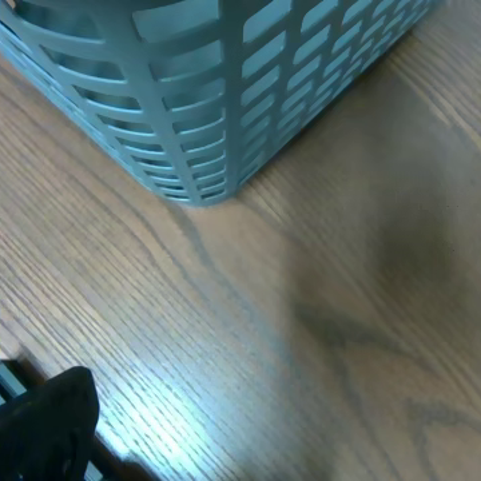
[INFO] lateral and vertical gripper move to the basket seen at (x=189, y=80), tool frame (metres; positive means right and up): (-0.041, 0.055)
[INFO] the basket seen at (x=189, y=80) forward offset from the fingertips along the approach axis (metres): 0.096
